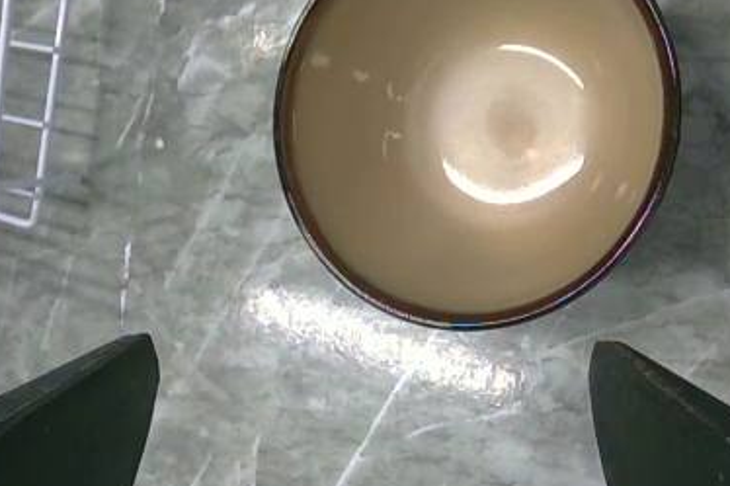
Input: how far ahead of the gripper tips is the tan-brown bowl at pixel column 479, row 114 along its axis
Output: 0.116m
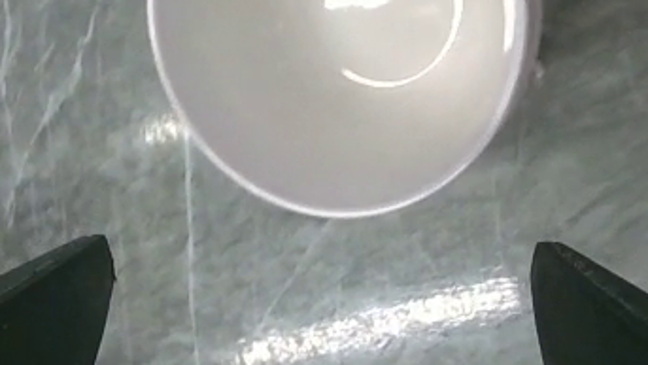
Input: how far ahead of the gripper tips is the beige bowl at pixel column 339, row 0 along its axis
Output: 0.128m
